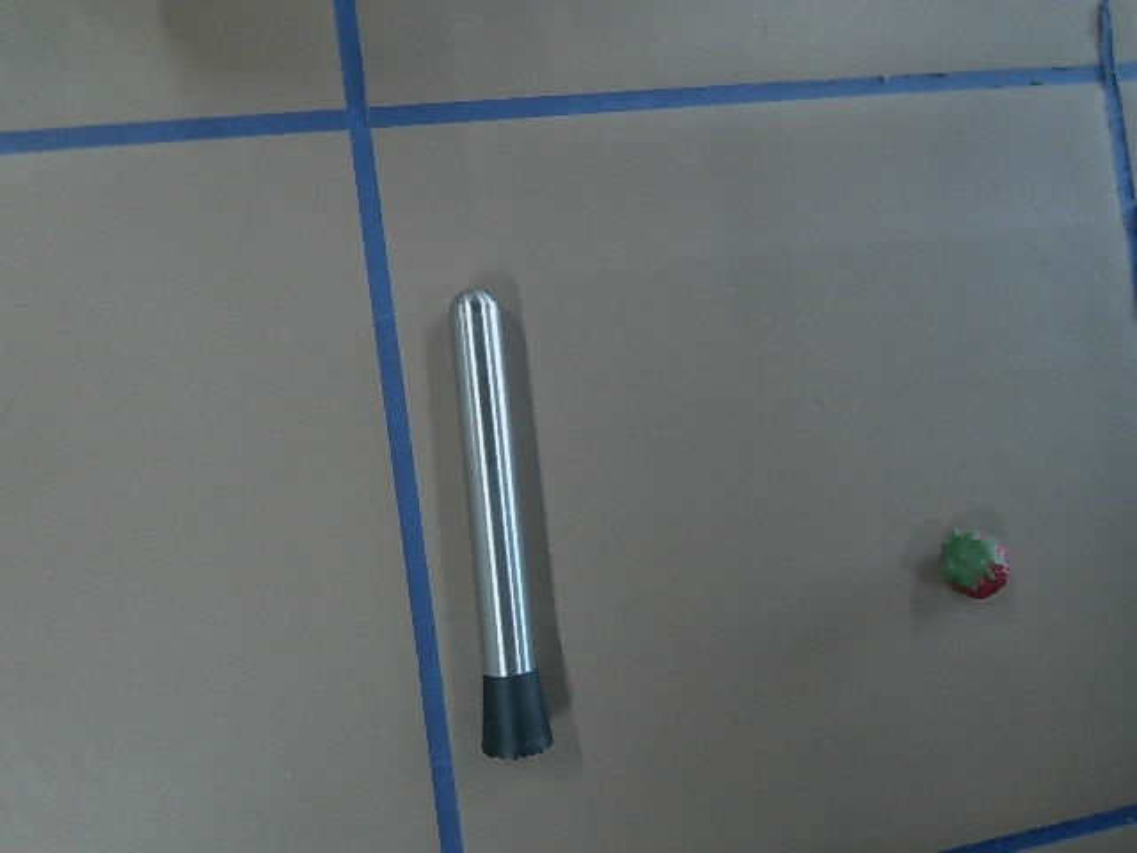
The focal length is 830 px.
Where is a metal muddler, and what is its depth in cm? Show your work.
Location: (516, 718)
Edges: (484, 291), (518, 755)
Size in the image = √((518 - 484)² + (755 - 291)²) = 465 px
Physical size ≈ 20.8 cm
Depth = focal length × physical size / size in the image = 830 × 20.8 / 465 = 37.1 cm
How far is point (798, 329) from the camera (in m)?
0.415
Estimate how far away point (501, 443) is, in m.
0.375
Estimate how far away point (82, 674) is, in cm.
35.8
